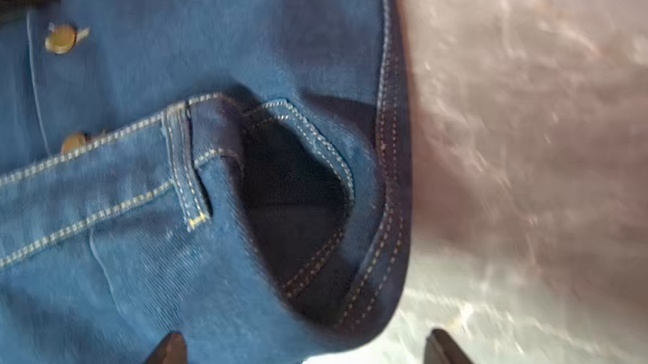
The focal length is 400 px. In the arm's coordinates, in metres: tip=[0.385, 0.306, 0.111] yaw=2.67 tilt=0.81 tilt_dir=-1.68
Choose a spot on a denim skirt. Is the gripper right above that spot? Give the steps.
Denim skirt: at (119, 164)
Spot straight below the gripper: (359, 318)
Error right in the image ≈ -0.106 m
Error up in the image ≈ 0.059 m
Image right, in the arm's axes = (cos(yaw), sin(yaw)) = (cos(2.67), sin(2.67)) = (-0.891, 0.454)
Image up, in the arm's axes = (-sin(yaw), cos(yaw)) = (-0.454, -0.891)
Move = error right × image right + error up × image up = -0.106 × (-0.891, 0.454) + 0.059 × (-0.454, -0.891) = (0.068, -0.101) m
Goal = tip + move = (0.385, 0.306) + (0.068, -0.101) = (0.453, 0.205) m
Length of the move = √(0.068² + (-0.101)²) = 0.122 m
Lined up (within 0.02 m)? 0.122 ≥ 0.02, so no
